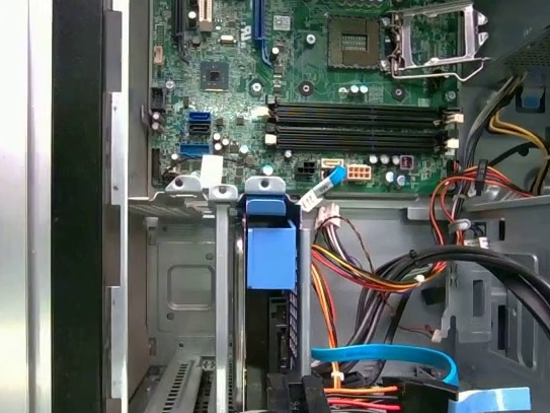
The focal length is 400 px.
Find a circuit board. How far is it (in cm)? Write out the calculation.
Location: (317, 48)
Edges: (152, 92), (456, 92)
Span in the image = 456 − 152 = 304 px
Actual span ≈ 24.2 cm
Depth = focal length × actual span ÷ span in the image = 400 × 24.2 ÷ 304 = 31.8 cm
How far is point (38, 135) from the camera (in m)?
0.317
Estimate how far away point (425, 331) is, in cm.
33.7
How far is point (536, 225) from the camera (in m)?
0.241
